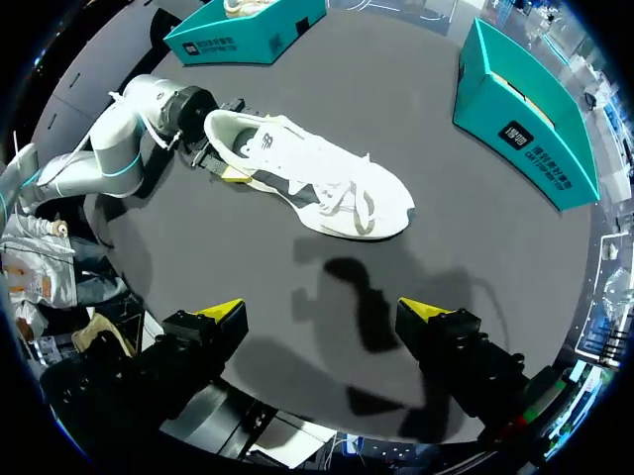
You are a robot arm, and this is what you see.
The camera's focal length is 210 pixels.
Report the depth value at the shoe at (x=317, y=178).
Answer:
Close to 21.5 centimetres.
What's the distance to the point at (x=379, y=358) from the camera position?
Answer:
Roughly 26.8 centimetres.
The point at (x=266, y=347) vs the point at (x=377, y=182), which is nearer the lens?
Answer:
The point at (x=377, y=182), by the look of it.
